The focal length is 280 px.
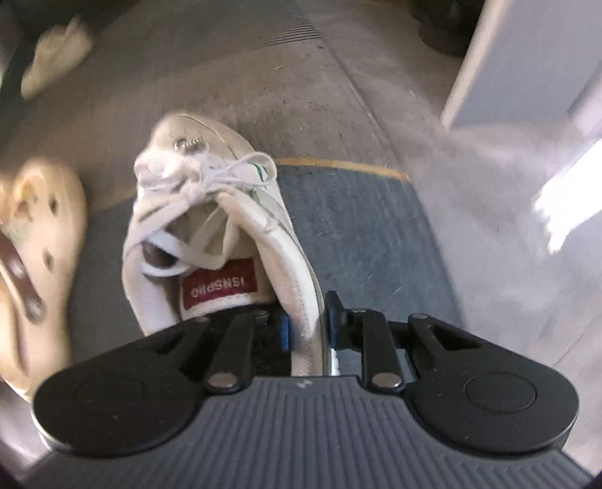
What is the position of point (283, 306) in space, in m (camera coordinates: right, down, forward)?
(-0.009, 0.025, 0.103)

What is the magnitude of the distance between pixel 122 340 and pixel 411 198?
276mm

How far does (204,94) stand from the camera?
0.955 ft

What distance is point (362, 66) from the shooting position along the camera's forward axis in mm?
308

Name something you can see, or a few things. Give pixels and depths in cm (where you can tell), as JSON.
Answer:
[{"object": "cream clog", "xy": [41, 241]}, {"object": "white sneaker", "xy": [211, 226], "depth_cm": 10.2}]

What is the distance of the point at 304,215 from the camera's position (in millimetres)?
226

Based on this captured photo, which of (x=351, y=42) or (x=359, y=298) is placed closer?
(x=359, y=298)

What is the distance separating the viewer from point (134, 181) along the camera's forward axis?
0.246 m

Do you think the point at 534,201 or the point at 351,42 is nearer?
the point at 534,201

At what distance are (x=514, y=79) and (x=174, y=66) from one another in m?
0.444

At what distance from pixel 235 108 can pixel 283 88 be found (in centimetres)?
6.0

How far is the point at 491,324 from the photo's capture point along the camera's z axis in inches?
7.53

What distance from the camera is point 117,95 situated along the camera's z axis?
12.26 inches

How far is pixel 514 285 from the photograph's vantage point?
0.665 ft

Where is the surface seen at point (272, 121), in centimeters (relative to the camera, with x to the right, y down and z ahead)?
(-3.4, -11.9, 26.8)

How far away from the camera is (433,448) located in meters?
0.034

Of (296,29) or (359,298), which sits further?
(296,29)

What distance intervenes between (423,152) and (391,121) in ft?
0.163
